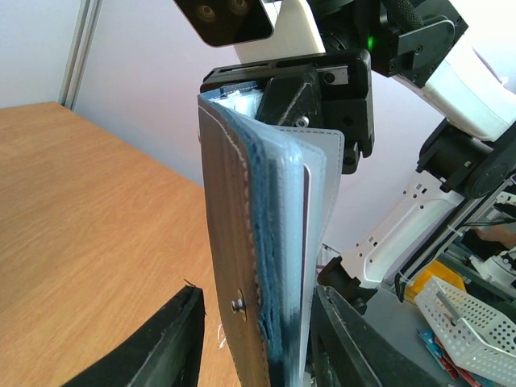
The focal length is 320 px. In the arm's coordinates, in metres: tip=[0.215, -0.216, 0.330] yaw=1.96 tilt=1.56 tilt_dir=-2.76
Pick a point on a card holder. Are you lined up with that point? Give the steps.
Card holder: pixel (276, 215)
Going straight down, the gripper lands: below the picture
Offset right in the picture ≈ -0.013 m
Offset up in the picture ≈ -0.012 m, after correcting for the viewing angle (in raw pixels, the point is above the landing spot)
Picture right, in the arm's axes = (cos(yaw), sin(yaw)) = (cos(1.96), sin(1.96)) = (-0.379, 0.925)
Picture up, in the arm's axes = (-sin(yaw), cos(yaw)) = (-0.925, -0.379)
Move = offset right × picture right + offset up × picture up = -0.013 × (-0.379, 0.925) + (-0.012) × (-0.925, -0.379) = (0.016, -0.007) m
Goal = tip + move = (0.215, -0.216) + (0.016, -0.007) = (0.231, -0.223) m
Distance to move = √(0.016² + (-0.007)²) = 0.017 m
Lined up (within 0.02 m)? 0.017 < 0.02, so yes
